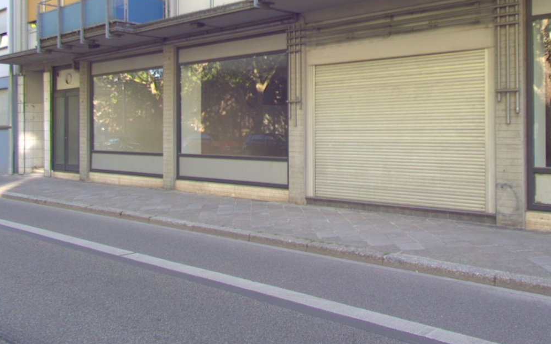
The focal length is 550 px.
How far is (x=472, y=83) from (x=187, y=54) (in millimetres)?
6867

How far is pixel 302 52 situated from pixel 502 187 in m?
4.35

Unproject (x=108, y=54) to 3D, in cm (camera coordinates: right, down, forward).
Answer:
(-451, -307, 1465)

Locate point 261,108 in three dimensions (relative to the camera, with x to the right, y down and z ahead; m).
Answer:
(-0.53, -2.38, 21.08)

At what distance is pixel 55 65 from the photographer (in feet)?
55.0

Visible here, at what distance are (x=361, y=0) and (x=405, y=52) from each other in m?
1.18

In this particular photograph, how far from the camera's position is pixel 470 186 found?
843 cm

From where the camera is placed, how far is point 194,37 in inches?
477

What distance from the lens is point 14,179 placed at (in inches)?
703

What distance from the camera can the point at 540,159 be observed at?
7980mm

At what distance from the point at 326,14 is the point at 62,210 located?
680 centimetres

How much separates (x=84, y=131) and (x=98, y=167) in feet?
4.02

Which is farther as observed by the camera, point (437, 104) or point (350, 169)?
point (350, 169)

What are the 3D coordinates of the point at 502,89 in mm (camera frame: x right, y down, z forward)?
(3263, -1161, 7859)

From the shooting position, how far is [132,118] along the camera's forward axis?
662 inches

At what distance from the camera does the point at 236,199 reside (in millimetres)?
11577

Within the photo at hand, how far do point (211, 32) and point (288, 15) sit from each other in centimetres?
229

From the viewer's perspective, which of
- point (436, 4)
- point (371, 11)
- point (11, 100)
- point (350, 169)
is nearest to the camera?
point (436, 4)

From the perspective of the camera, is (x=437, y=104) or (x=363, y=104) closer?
(x=437, y=104)

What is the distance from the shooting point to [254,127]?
68.2ft

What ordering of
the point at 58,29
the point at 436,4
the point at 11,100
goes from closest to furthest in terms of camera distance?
the point at 436,4 < the point at 58,29 < the point at 11,100

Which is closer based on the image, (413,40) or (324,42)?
(413,40)

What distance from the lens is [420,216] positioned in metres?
8.93
